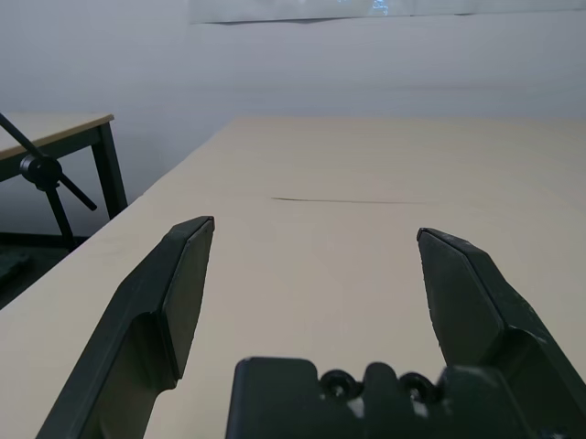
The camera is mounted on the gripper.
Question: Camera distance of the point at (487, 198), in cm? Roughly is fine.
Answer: In this image, the depth of the point at (487, 198) is roughly 42 centimetres.

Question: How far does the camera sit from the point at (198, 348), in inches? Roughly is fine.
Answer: Along the camera's viewing axis, the point at (198, 348) is 9 inches out.

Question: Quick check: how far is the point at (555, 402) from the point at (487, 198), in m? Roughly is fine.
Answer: From the point at (555, 402) to the point at (487, 198) it is 0.40 metres.

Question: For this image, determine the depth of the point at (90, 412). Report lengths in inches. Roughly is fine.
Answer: From where the picture was taken, the point at (90, 412) is about 2 inches away.

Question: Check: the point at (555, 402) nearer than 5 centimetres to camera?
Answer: No

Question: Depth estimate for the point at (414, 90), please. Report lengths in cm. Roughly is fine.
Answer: Seen from the camera, the point at (414, 90) lies at a depth of 106 centimetres.

